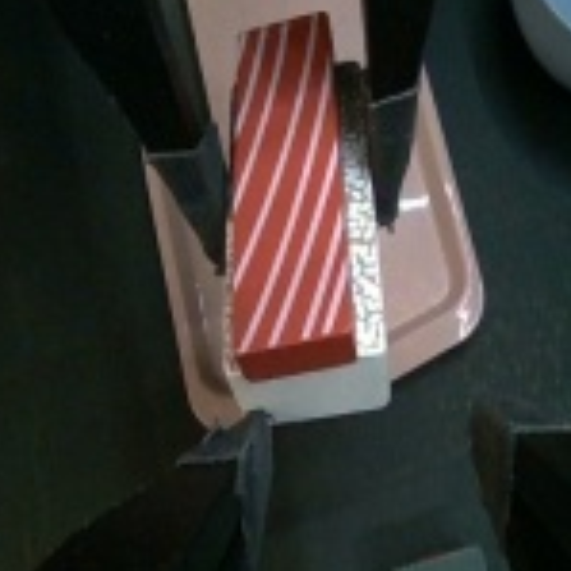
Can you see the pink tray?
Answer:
Yes
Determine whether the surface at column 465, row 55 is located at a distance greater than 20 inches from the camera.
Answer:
No
